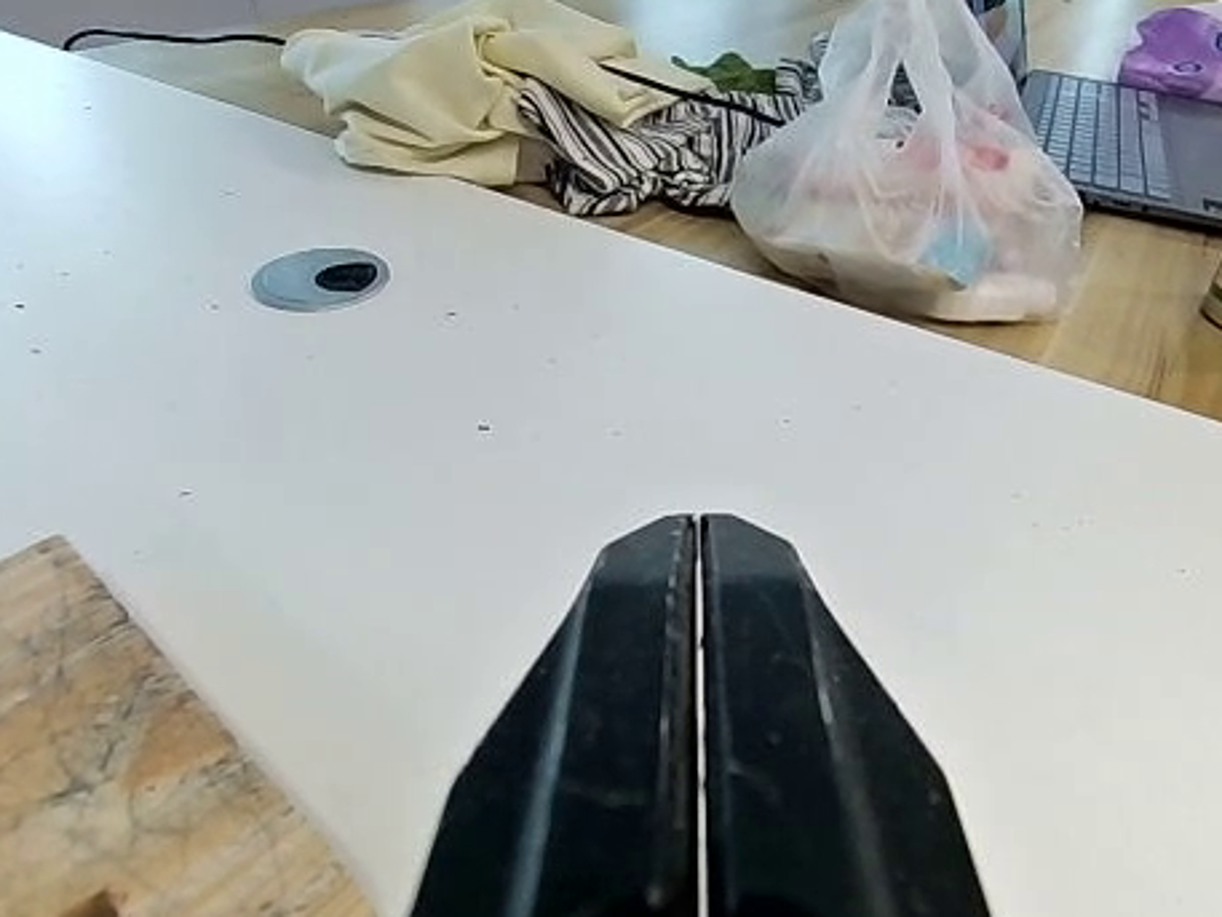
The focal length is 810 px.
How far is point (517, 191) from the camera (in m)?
0.510
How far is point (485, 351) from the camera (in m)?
0.355
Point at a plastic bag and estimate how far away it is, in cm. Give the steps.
Location: (910, 209)
Opposite edges: (819, 75), (1080, 232)
Apparent span = √((1080 - 819)² + (232 - 75)²) = 305 px
Physical span ≈ 16.7 cm
Depth = focal length × physical span / apparent span = 810 × 16.7 / 305 = 44.4 cm
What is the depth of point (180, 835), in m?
0.160
